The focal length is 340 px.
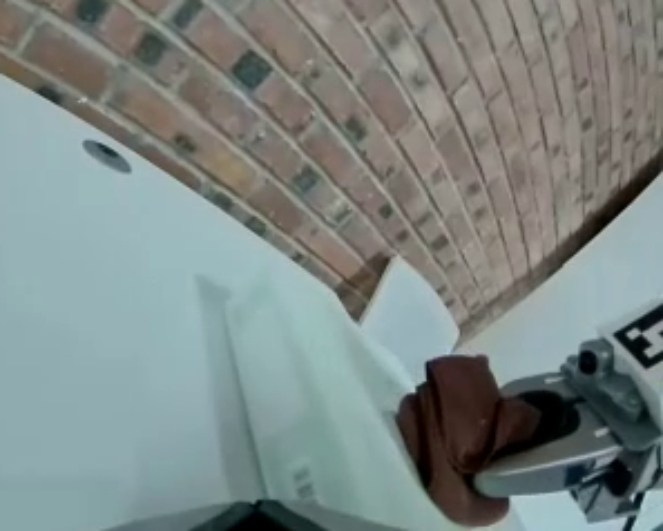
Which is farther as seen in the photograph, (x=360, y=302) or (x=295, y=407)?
(x=360, y=302)

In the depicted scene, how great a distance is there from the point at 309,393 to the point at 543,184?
881 mm

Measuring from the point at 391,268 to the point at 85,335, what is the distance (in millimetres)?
610

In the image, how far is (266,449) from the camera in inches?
6.72

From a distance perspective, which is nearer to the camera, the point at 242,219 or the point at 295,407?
the point at 295,407

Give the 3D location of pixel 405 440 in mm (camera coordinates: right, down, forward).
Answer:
(57, 122, 222)

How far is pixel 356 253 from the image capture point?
0.70 meters

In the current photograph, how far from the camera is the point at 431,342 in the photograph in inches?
35.37

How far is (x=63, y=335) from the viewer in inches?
5.05

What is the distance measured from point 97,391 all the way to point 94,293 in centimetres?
7.0

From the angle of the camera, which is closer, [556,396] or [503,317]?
[556,396]

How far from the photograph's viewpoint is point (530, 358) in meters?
0.91

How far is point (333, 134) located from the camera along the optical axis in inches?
20.61

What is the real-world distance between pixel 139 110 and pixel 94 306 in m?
0.33

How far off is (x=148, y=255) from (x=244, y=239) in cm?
22.9

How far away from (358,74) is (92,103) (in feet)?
1.17

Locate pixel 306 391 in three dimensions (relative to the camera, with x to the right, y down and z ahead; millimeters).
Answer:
(-12, 69, 177)

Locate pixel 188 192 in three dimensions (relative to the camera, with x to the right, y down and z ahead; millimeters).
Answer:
(-187, -104, 431)

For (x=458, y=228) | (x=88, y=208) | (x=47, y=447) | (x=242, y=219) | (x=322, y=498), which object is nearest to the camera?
(x=47, y=447)

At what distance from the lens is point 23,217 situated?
0.16 metres

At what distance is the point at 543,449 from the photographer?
7.39 inches

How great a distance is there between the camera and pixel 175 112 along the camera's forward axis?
40.1 centimetres

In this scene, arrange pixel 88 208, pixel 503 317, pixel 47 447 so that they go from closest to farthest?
pixel 47 447 < pixel 88 208 < pixel 503 317
